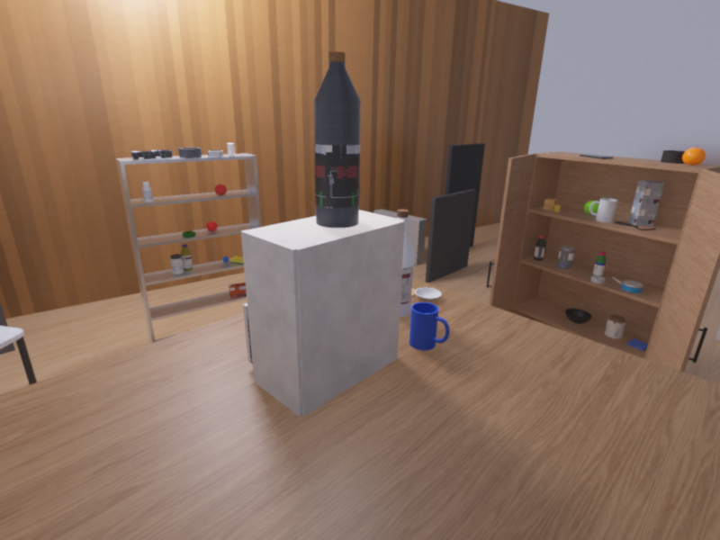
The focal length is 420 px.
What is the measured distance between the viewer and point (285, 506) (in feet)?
2.024

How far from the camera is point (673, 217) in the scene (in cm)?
191.3

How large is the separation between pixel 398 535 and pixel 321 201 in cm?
56.3

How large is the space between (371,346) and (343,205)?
0.312 m

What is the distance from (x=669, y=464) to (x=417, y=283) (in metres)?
0.854

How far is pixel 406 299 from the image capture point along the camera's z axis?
118.4 centimetres

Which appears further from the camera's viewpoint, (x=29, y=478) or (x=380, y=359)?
(x=380, y=359)

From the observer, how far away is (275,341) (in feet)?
2.601

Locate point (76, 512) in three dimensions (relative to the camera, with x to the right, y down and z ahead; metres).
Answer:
(-0.407, 0.349, 0.602)

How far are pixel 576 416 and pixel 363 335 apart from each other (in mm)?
444

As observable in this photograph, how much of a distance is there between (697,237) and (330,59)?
5.133 feet

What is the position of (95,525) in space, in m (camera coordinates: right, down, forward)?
(-0.369, 0.356, 0.584)

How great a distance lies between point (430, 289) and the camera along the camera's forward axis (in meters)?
1.348

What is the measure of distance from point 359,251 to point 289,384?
287 millimetres

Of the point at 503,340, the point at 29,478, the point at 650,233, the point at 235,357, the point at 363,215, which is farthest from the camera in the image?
the point at 650,233

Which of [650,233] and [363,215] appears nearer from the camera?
[363,215]

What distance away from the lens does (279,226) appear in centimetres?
82.2

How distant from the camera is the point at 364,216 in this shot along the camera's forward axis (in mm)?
913

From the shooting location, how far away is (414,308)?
1.048m

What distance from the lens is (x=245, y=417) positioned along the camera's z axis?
2.610 ft

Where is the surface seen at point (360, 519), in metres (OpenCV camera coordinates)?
(0.001, 0.357, 0.598)

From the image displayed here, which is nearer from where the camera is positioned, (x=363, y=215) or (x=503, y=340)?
(x=363, y=215)

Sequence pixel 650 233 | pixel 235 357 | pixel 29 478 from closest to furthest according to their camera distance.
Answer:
pixel 29 478 → pixel 235 357 → pixel 650 233
